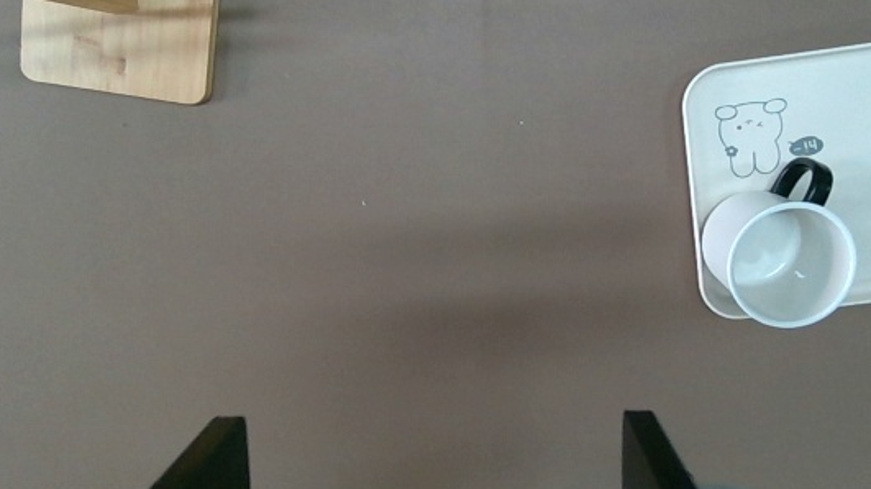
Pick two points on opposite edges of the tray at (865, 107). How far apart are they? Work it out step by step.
Real span ≈ 21.9 cm
Edges: (835, 49), (865, 301)
Apparent span = sqrt((865 - 835)^2 + (301 - 49)^2) = 254 px
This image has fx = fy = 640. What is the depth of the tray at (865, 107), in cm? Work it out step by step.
Depth = focal length * real span / apparent span = 640 * 21.9 / 254 = 55.2 cm
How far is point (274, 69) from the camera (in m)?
0.539
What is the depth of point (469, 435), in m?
0.581
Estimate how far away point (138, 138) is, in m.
0.552
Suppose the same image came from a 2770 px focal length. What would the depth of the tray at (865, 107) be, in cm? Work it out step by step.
Depth = focal length * real span / apparent span = 2770 * 21.9 / 254 = 238.8 cm
